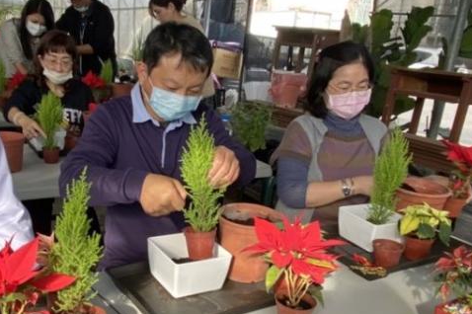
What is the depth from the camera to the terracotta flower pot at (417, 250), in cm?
171.5
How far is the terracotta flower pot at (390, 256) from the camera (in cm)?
164.4
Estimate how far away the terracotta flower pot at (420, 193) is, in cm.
184.7
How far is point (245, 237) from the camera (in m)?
1.432
